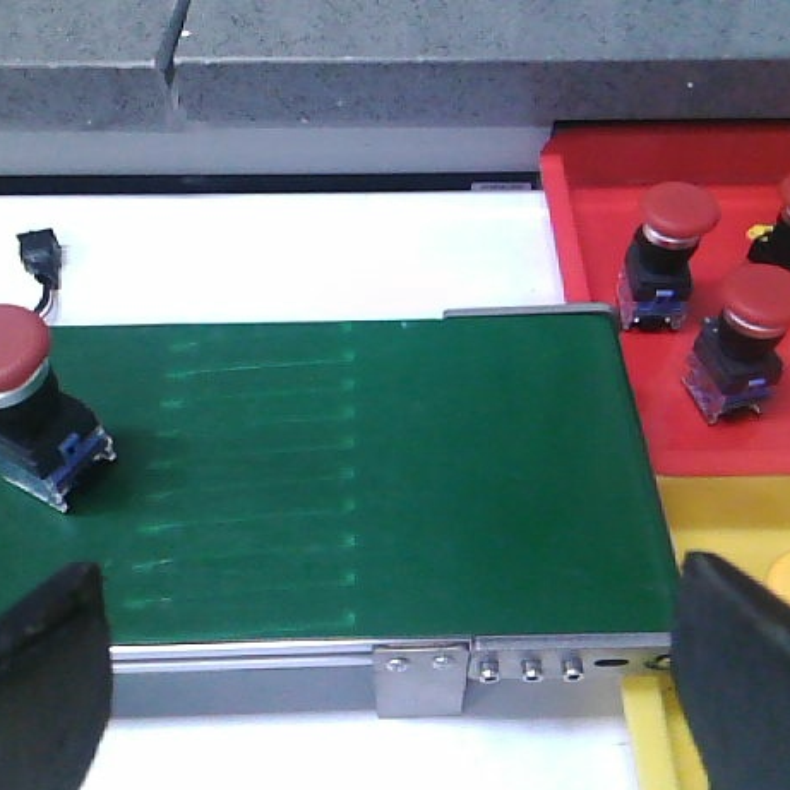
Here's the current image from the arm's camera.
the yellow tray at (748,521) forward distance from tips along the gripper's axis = 240 mm
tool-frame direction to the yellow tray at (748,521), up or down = down
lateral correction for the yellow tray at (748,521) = right: 157 mm
